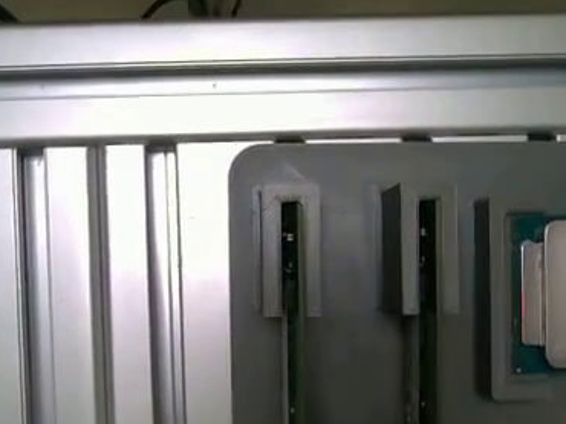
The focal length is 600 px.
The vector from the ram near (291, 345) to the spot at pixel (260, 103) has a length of 3.0 inches.
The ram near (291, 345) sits 6.4 inches from the camera.
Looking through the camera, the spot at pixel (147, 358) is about 7.2 inches away.
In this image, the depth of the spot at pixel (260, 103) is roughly 7.5 inches.
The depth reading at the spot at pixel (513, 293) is 6.7 inches.
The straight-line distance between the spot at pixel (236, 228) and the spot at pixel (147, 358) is 2.0 inches.
